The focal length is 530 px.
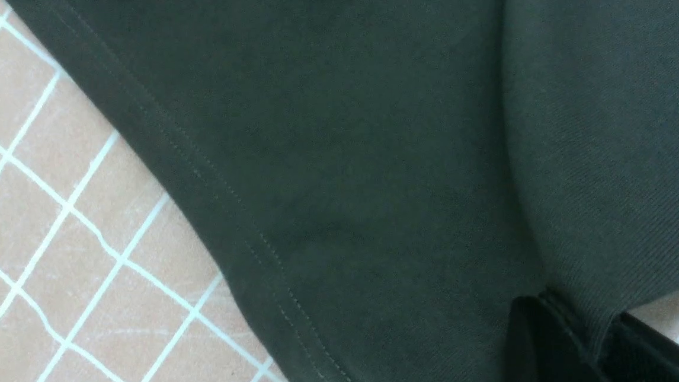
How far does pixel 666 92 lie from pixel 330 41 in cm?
12.8

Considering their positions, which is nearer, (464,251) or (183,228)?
(464,251)

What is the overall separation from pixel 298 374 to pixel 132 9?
0.599ft

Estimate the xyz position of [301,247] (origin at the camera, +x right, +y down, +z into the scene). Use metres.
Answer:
(-0.017, 0.025, 0.234)

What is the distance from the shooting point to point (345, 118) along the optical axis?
0.227 meters

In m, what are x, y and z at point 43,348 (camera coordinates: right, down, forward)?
(-0.136, 0.073, 0.251)

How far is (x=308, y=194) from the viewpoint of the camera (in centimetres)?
23.2

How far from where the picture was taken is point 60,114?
0.819ft

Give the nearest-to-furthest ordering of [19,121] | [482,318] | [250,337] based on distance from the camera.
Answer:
1. [482,318]
2. [250,337]
3. [19,121]

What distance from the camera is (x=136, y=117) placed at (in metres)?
0.252

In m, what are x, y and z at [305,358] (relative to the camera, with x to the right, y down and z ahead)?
(-0.015, 0.072, 0.229)

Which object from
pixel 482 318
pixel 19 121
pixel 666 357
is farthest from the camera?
pixel 19 121

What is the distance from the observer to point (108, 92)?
0.832 feet

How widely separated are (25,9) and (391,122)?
174mm

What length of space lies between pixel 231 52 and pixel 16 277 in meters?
0.145

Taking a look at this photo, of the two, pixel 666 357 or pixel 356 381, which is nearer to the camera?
pixel 666 357

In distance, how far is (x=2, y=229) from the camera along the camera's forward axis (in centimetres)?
25.6

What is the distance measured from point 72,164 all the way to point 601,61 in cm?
22.2

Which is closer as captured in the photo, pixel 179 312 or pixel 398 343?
pixel 398 343

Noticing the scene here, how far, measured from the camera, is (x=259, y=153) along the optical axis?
238 millimetres

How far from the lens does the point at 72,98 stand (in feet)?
0.815

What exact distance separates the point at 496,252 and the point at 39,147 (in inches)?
8.20

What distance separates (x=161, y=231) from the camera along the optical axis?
0.783 ft
